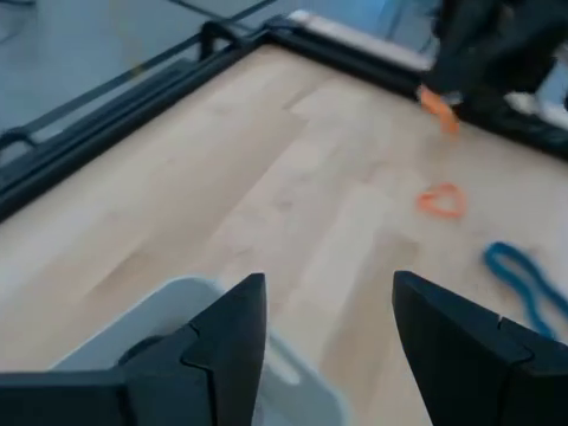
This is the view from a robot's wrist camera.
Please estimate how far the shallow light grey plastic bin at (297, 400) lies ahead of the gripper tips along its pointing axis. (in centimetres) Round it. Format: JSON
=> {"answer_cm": 9}
